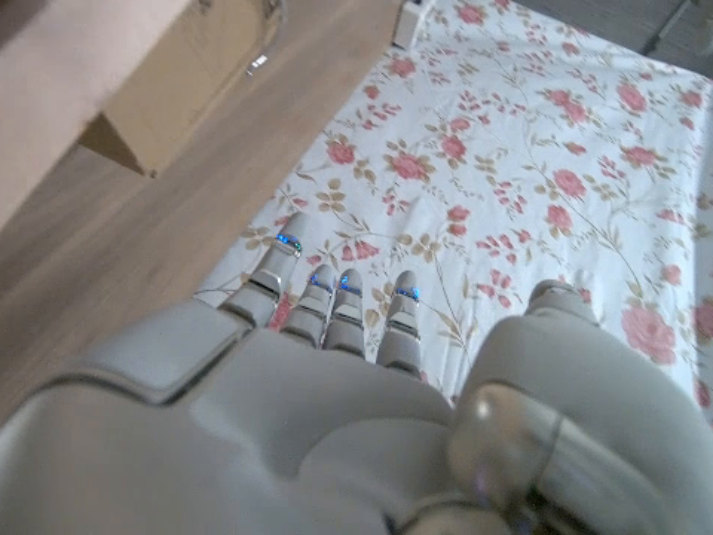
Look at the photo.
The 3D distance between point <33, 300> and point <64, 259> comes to 0.04 m.
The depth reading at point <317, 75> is 0.57 m.
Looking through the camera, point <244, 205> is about 0.49 m away.
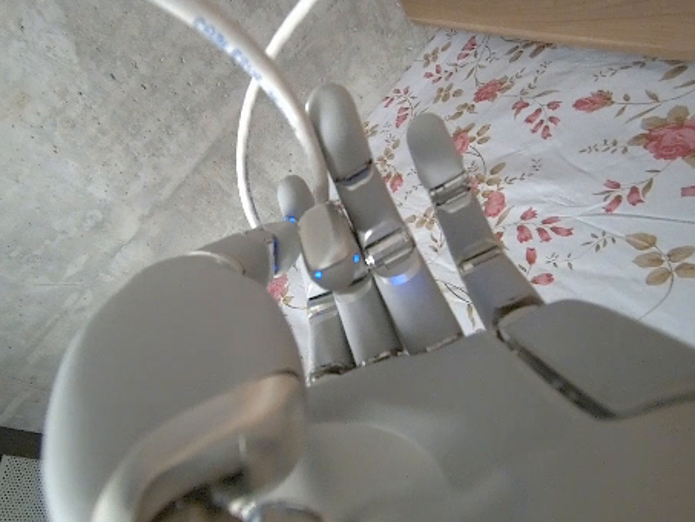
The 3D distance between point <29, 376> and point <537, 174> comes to 1.29 m.
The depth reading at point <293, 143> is 0.90 m.
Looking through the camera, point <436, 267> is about 0.54 m away.
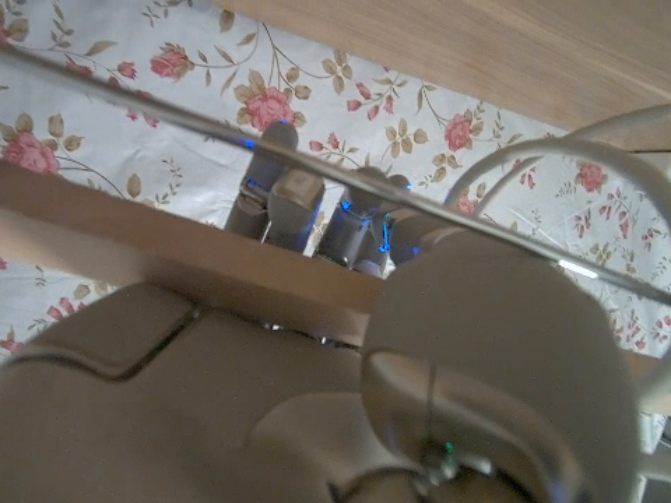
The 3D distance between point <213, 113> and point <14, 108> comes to 0.21 m.
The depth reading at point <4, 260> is 0.35 m.
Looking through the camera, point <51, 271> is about 0.37 m away.
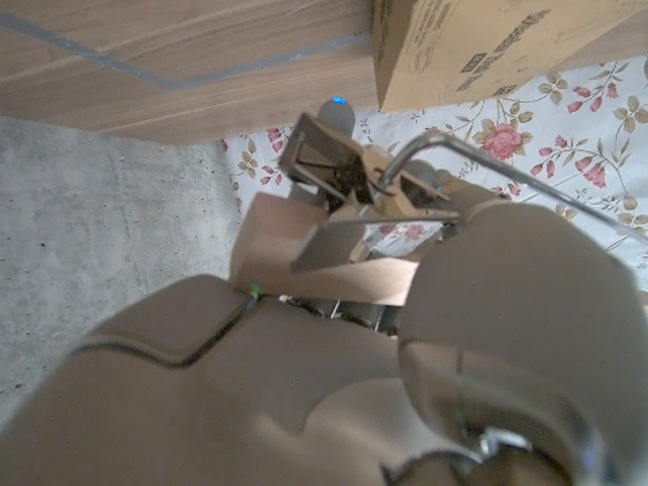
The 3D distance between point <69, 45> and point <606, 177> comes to 0.70 m.
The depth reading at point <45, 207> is 0.47 m.
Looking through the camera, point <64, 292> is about 0.48 m away.
